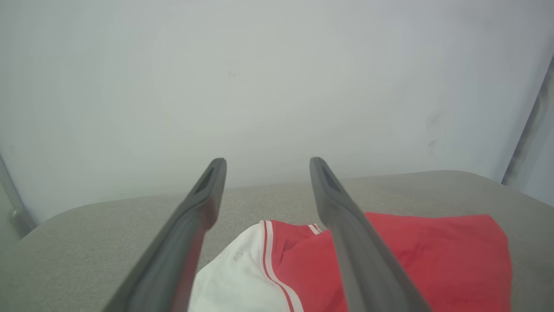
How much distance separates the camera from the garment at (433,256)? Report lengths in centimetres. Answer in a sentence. The camera sees the garment at (433,256) at a depth of 25.8cm.
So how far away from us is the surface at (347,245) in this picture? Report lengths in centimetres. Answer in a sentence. The z-distance from the camera to the surface at (347,245) is 6.5cm.
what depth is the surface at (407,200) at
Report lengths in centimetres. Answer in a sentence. The picture puts the surface at (407,200) at a depth of 44.2cm.
